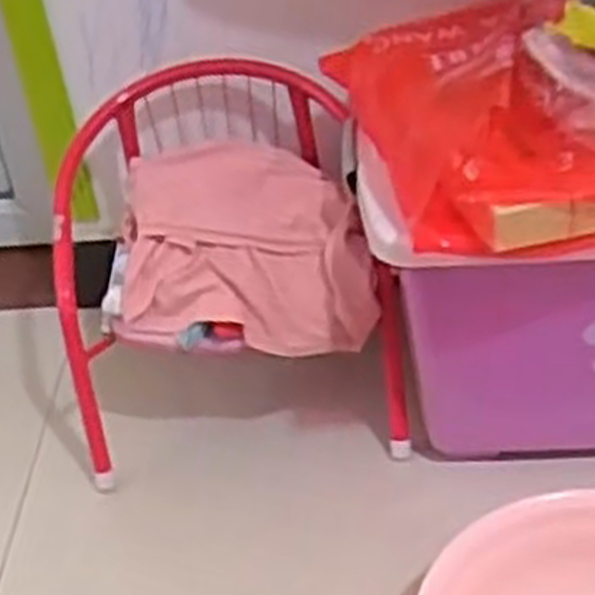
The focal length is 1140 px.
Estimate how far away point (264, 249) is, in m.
1.16
